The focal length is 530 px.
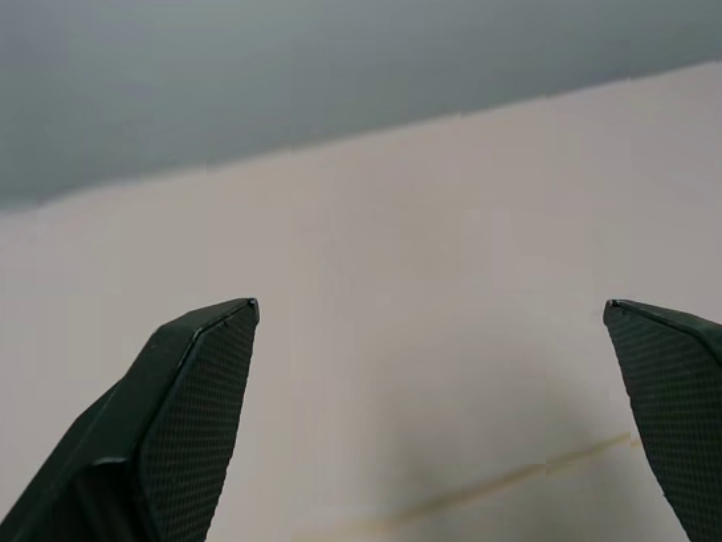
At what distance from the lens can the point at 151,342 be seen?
0.076 m

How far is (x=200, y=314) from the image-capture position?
0.287 ft

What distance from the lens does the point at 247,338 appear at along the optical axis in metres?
0.096

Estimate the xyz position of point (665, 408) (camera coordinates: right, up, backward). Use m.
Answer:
(0.048, -0.022, -0.081)

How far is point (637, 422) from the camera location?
9.0 centimetres

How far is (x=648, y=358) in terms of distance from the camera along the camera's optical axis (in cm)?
8.7

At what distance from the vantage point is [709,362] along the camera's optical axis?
0.070m

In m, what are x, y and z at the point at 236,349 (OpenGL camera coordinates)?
(-0.021, -0.013, -0.089)

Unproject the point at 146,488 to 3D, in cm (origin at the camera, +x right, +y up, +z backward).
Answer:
(-2.4, -2.5, -5.9)

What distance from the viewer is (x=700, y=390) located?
0.072m

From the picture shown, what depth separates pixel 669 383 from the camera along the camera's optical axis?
3.13 inches

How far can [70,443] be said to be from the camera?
0.062 meters
